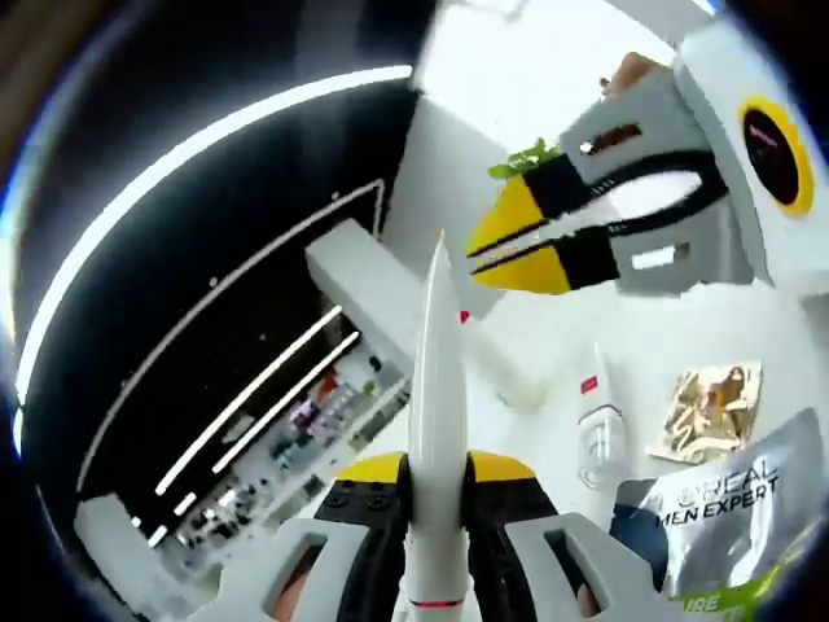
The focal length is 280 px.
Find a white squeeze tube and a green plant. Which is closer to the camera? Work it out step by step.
White squeeze tube: pixel (435, 560), depth ≈ 7.6 cm
Green plant: pixel (531, 158), depth ≈ 72.1 cm
Compare the depths: 7.6 < 72.1
Closer: white squeeze tube
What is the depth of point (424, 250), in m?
3.855
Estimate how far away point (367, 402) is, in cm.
459.1
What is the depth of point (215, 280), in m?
1.944
